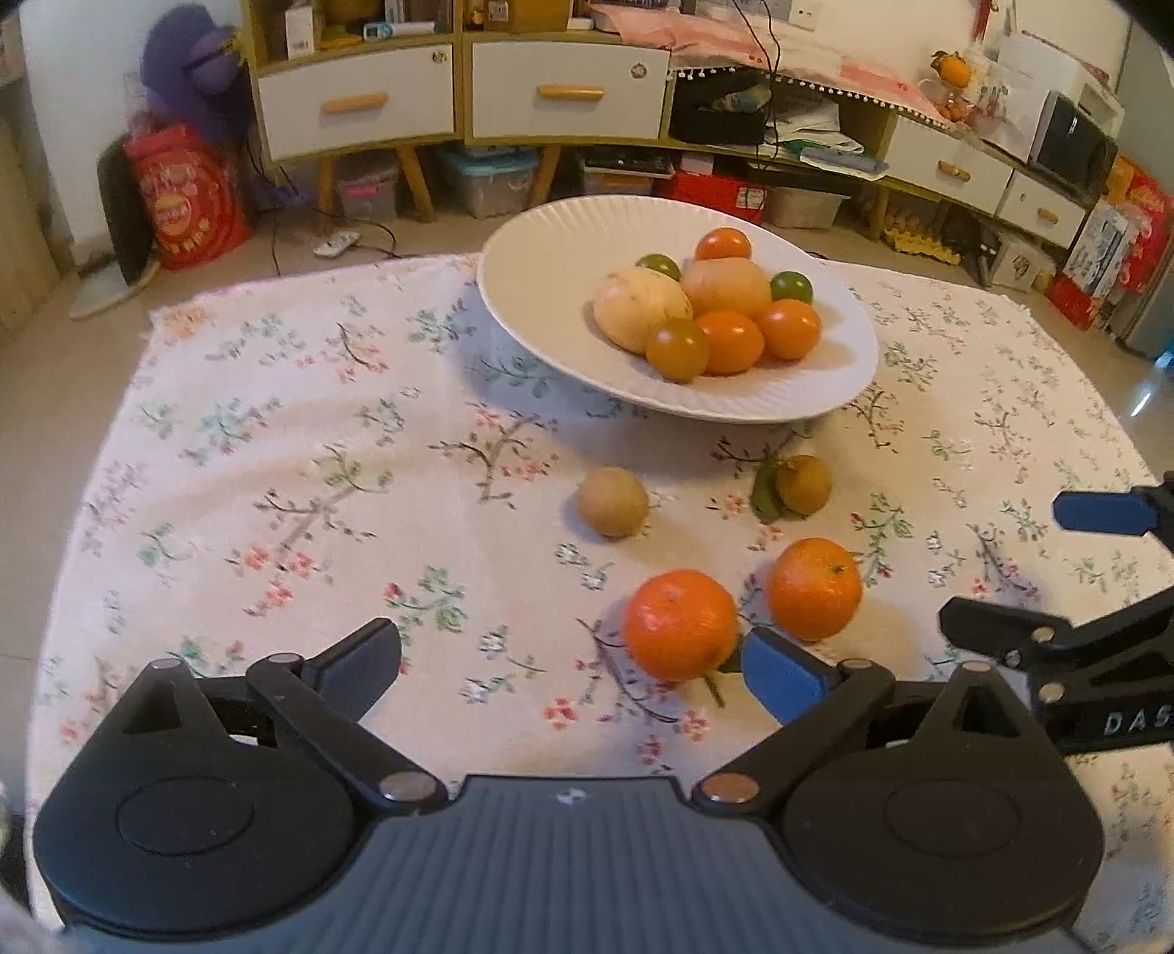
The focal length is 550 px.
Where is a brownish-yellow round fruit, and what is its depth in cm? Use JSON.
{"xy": [613, 498], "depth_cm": 20.5}
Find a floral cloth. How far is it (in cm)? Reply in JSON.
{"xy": [332, 452], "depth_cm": 22.5}
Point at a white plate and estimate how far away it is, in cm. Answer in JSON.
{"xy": [544, 266], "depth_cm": 28.1}
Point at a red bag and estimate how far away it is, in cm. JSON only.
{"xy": [189, 187], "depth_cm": 78.7}
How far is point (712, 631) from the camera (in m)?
0.167
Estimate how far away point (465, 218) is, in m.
1.021
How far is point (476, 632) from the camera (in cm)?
18.8
